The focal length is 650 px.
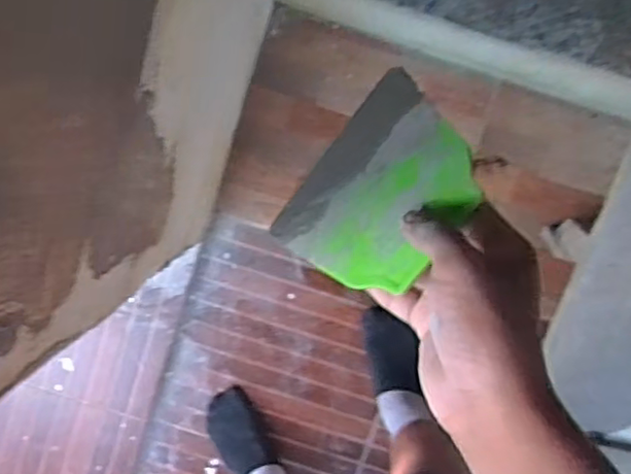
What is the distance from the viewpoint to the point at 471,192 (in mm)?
356

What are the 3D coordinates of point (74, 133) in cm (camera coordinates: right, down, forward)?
(-11.1, -4.8, 29.2)

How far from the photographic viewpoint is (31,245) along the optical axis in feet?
0.891

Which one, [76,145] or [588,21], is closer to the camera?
[76,145]

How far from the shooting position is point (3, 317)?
10.23 inches

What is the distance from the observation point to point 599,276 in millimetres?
1050

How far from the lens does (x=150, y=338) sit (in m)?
1.114

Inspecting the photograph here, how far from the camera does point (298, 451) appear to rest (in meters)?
1.214

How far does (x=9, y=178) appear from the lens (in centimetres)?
22.8

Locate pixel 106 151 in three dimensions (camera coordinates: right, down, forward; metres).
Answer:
(-0.117, -0.047, 0.356)

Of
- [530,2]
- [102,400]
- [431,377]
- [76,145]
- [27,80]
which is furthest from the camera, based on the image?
[102,400]

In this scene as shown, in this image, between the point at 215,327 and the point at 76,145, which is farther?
the point at 215,327

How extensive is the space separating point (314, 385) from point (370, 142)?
0.856 m

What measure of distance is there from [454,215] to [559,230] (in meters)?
0.785

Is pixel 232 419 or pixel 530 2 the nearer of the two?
pixel 530 2

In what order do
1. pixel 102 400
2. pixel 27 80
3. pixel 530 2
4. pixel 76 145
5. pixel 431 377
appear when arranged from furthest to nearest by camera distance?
pixel 102 400 > pixel 530 2 > pixel 431 377 > pixel 76 145 > pixel 27 80

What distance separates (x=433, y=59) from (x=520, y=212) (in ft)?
0.983

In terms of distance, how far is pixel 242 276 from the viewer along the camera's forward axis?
115.7 centimetres

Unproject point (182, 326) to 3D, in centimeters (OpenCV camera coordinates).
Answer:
(-23.7, 15.9, 114.1)

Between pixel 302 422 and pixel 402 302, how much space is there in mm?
886

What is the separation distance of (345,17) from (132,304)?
2.034 feet

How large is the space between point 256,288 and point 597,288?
0.545m

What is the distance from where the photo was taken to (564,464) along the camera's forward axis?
296mm
